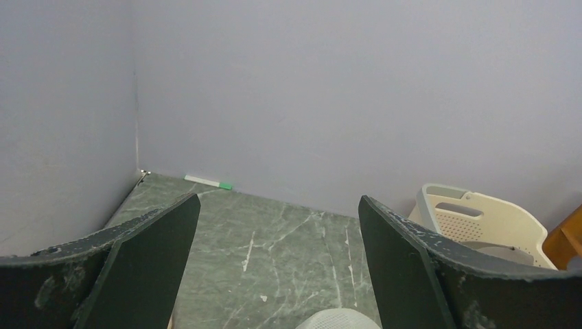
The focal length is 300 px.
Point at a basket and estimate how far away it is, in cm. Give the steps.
Pixel: (478, 219)
Edges: (416, 200), (542, 242)
Span in the image = √((542 - 416)² + (242 - 200)²) = 133 px
Physical span ≈ 27.3 cm
Distance = focal length × physical span / span in the image = 300 × 27.3 / 133 = 61.6 cm
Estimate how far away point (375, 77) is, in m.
0.594
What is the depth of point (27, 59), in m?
0.345
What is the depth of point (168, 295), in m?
0.115
